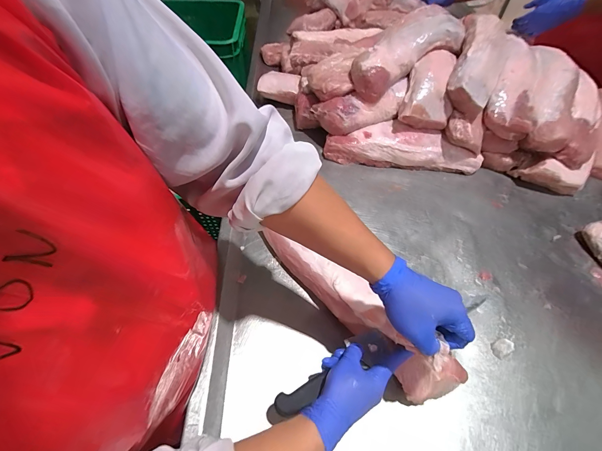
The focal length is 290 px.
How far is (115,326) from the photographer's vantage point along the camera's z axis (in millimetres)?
216

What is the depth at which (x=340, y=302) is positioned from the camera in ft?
1.62

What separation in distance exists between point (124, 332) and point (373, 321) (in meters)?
0.35

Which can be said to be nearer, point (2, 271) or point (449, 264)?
point (2, 271)

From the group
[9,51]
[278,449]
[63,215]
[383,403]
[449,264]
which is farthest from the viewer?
[449,264]

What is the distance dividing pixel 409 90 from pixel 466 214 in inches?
13.88

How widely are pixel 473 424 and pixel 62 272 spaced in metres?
0.56

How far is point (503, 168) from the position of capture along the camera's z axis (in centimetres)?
82.9

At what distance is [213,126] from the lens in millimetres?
273

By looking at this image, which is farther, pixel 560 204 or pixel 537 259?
pixel 560 204

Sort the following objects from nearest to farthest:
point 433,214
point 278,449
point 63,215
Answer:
1. point 63,215
2. point 278,449
3. point 433,214

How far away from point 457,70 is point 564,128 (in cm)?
31.5

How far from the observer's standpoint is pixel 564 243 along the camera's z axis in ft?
2.24

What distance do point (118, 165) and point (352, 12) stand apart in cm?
149.0

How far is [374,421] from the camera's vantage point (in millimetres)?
450

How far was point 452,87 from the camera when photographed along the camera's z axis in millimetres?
722

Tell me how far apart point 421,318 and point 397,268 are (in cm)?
6.0

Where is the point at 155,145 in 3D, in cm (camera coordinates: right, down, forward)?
(-13.0, -7.2, 25.6)

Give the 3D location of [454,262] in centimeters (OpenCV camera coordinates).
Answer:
(33.4, 8.1, 62.2)

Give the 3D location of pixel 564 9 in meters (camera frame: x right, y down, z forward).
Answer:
(0.929, -0.762, 1.006)

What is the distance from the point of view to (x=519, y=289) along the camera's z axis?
58.7cm

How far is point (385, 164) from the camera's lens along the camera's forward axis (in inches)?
31.43

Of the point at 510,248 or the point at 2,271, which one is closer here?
the point at 2,271
